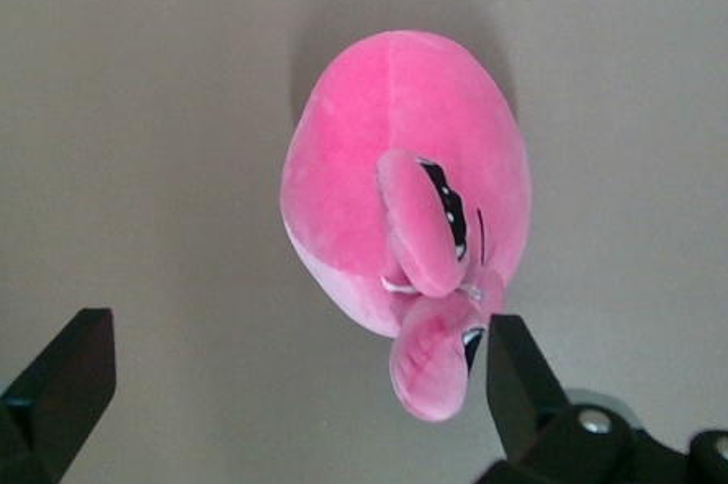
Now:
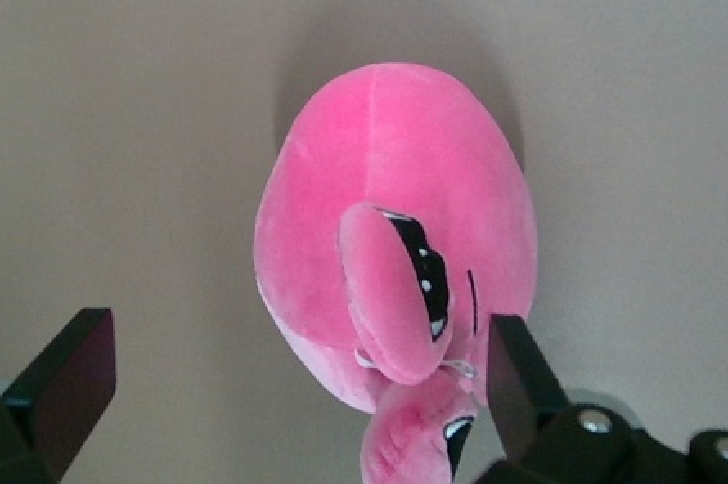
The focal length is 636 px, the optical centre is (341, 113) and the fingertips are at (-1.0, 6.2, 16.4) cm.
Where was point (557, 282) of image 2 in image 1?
[544, 225]
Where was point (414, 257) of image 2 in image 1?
[440, 194]
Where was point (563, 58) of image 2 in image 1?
[554, 27]
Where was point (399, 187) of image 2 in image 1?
[419, 138]
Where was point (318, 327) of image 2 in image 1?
[348, 259]
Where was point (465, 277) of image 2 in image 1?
[475, 214]
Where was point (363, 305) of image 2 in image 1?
[404, 230]
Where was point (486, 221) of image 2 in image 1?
[492, 168]
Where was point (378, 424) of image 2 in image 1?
[407, 334]
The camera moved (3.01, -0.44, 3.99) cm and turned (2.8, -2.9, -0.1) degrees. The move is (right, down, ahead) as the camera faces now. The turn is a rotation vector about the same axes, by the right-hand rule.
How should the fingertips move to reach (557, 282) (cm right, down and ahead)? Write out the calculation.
Match in image 1: (544, 225)
Lens distortion: small
With the camera's turn undone = (544, 225) rotated by (-2.8, 2.9, 0.1) degrees = (582, 260)
Disparity in x = 582 - 557 = 25 px
Pixels from centre = 582 - 341 = 241 px
Depth = (focal length · move right - pixels from centre · move ahead) / disparity = (636 · 3.01 - 241 · 3.99) / 25 = (1914.36 - 961.59) / 25 = 952.77 / 25 = 38.1 cm
Right of the camera = (x - centre x) · depth / focal length = (557 - 341) · 38.1 / 636 = 12.9 cm
Down from the camera = (y - centre y) · depth / focal length = (282 - 113) · 38.1 / 636 = 10.1 cm
Offset = (right, down, depth) - fingertips = (12.9, 10.1, 38.1) - (-1.0, 6.2, 16.4) = (13.9, 3.9, 21.7) cm
If I closed now, would that point be between the fingertips? no
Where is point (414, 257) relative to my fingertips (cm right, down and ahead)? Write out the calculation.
Match in image 1: (440, 194)
Lens distortion: small
With the camera's turn undone = (440, 194) rotated by (-2.8, 2.9, 0.1) degrees = (474, 227)
Disparity in x = 474 - 414 = 60 px
Pixels from centre = 474 - 341 = 133 px
Depth = (focal length · move right - pixels from centre · move ahead) / disparity = (636 · 3.01 - 133 · 3.99) / 60 = (1914.36 - 530.67) / 60 = 1383.69 / 60 = 23.1 cm
Right of the camera = (x - centre x) · depth / focal length = (414 - 341) · 23.1 / 636 = 2.7 cm
Down from the camera = (y - centre y) · depth / focal length = (257 - 113) · 23.1 / 636 = 5.2 cm
Offset = (right, down, depth) - fingertips = (2.7, 5.2, 23.1) - (-1.0, 6.2, 16.4) = (3.7, -1.0, 6.7) cm
If I closed now, would that point be between the fingertips? no
